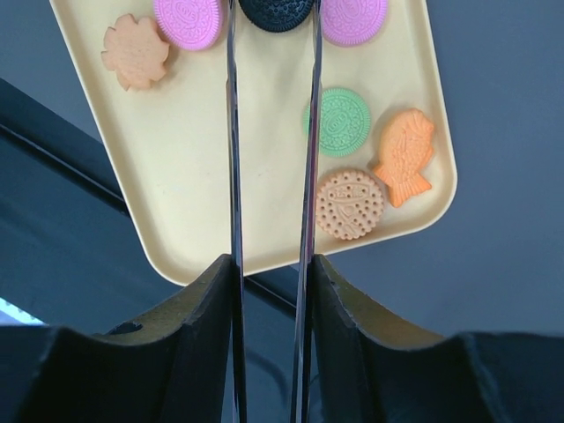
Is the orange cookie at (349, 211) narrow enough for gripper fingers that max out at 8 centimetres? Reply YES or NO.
YES

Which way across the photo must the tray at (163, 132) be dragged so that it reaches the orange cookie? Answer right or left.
right

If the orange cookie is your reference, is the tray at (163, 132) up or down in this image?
up

